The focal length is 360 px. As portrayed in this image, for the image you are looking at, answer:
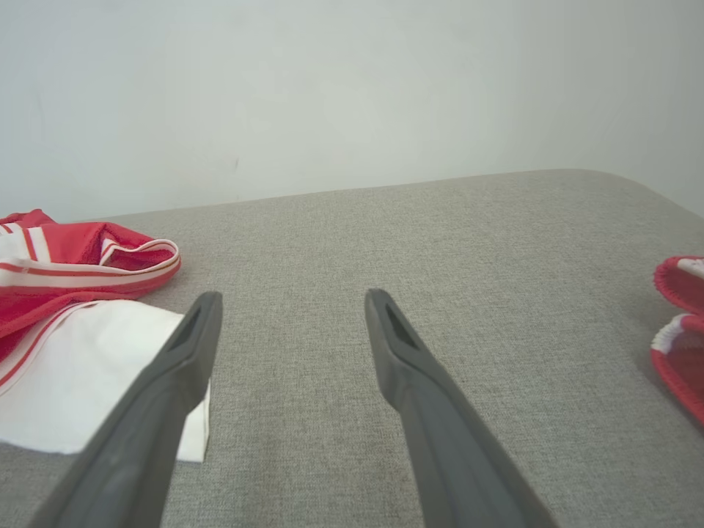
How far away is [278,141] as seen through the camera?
54.2cm

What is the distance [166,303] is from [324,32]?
1.375 ft

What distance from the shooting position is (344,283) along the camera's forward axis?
0.256 meters

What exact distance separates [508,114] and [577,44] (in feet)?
0.369

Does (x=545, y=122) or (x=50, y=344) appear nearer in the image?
(x=50, y=344)

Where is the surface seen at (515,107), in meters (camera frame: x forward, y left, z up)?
(0.553, -0.228, 0.220)

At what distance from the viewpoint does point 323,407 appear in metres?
0.177

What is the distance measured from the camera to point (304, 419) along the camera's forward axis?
17.1 centimetres

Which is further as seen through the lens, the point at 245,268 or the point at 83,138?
the point at 83,138

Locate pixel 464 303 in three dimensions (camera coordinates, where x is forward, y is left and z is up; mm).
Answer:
(237, -71, -26)

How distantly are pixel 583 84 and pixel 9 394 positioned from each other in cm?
70.7

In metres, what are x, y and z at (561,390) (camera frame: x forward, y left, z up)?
(0.185, -0.103, -0.063)

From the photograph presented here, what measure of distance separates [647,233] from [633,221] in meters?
0.021

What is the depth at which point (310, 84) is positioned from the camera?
0.511 m

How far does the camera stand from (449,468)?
6.4 centimetres

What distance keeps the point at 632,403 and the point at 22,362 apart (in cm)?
32.0

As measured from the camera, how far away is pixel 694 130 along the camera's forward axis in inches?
23.30

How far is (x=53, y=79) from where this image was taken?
0.468m

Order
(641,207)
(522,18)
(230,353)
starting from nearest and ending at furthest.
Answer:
(230,353), (641,207), (522,18)

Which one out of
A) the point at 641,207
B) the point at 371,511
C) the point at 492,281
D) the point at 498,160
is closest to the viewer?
the point at 371,511

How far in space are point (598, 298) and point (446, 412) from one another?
217 mm

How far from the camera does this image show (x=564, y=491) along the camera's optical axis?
148 millimetres

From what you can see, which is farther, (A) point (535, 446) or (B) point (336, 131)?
(B) point (336, 131)
